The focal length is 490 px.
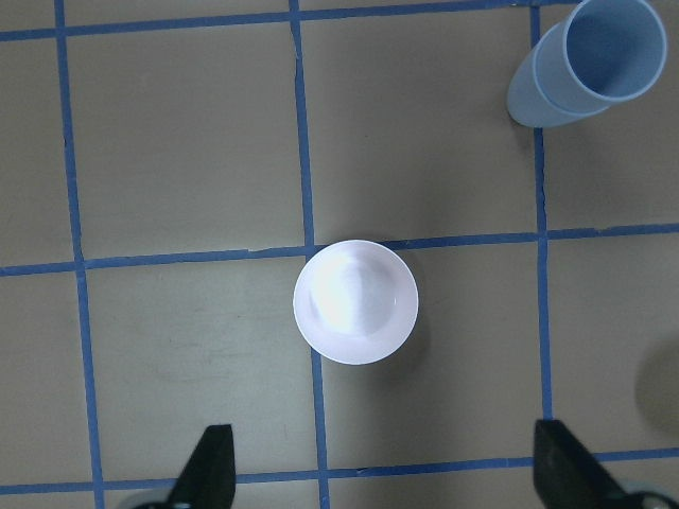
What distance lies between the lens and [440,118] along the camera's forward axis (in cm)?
50.2

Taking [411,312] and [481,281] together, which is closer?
[411,312]

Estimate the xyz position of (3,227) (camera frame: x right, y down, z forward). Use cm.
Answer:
(-35.3, -3.0, 51.1)

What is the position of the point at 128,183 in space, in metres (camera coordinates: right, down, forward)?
(-0.220, -0.075, 0.508)

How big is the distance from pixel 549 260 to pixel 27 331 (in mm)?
550

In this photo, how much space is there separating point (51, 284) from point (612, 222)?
0.59 meters

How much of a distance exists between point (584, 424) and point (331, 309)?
293mm

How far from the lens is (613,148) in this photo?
50.2 cm

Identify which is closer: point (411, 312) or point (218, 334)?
point (411, 312)

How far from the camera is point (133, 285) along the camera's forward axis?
51.3cm

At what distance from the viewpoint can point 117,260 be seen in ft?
1.68

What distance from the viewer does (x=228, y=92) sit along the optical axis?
50.2 cm

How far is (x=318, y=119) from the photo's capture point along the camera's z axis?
0.50 meters

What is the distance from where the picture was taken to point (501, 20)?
49.7cm

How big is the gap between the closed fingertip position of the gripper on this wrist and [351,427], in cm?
37.9

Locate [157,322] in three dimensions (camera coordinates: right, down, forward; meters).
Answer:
(-0.193, 0.070, 0.515)

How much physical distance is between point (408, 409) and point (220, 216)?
282 millimetres

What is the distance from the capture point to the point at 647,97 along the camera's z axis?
0.50 metres

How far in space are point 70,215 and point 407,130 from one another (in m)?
0.36

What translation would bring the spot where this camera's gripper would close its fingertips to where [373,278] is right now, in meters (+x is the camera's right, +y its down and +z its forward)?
(0.020, -0.035, 0.346)

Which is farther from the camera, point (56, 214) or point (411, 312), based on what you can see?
point (56, 214)

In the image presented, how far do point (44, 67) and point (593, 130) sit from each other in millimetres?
566

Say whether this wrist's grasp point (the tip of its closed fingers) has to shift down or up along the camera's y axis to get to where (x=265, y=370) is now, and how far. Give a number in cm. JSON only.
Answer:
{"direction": "down", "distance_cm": 6.3}

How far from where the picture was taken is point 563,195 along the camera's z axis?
1.657 ft

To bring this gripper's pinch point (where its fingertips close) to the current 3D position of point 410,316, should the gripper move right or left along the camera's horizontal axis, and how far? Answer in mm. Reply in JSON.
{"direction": "right", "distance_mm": 53}
